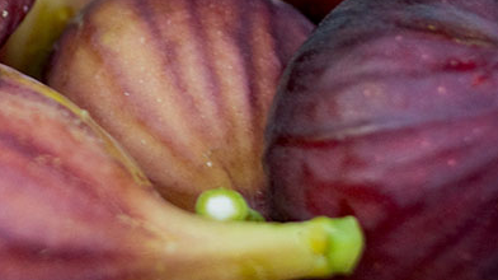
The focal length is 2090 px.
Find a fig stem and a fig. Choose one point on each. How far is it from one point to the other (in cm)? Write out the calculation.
Fig stem: pixel (258, 253), depth ≈ 26.1 cm
Fig: pixel (9, 248), depth ≈ 25.2 cm
Offset in the image plane ≈ 3.1 cm
Depth offset = 26.1 - 25.2 = 0.9 cm
Straight-line distance = √(offset in the image plane² + depth offset²) = √(3.1² + 0.9²) = 3.2 cm
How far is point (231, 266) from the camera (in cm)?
26.2
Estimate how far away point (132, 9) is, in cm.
31.2
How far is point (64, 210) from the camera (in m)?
0.257
